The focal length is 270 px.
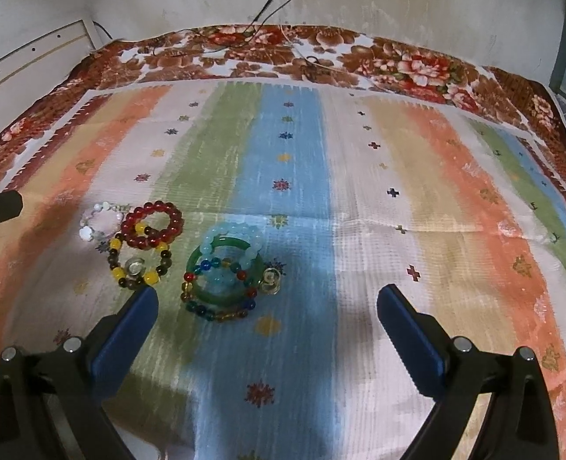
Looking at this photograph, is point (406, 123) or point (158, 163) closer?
point (158, 163)

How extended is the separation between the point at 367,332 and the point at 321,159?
0.788ft

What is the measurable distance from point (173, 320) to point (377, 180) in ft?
0.957

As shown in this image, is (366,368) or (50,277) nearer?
(366,368)

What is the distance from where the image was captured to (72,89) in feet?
1.883

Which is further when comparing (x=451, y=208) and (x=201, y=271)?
(x=451, y=208)

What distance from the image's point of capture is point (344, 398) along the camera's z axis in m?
0.173

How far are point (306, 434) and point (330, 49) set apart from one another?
0.901m

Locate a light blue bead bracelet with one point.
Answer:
(234, 232)

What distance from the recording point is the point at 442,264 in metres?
0.257

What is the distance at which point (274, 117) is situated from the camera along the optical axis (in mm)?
442

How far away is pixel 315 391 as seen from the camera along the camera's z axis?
17.7cm

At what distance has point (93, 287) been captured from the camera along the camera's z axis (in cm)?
21.7

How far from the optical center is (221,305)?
0.224m

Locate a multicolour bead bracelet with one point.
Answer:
(217, 300)

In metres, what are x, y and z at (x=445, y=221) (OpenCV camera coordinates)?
(0.208, -0.008, 0.298)

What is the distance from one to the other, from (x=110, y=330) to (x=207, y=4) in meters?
1.104

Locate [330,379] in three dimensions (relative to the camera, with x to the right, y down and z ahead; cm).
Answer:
(3.8, 11.6, 18.3)

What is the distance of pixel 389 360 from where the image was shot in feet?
0.630

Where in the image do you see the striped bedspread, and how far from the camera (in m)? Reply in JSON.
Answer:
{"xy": [422, 174], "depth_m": 0.357}
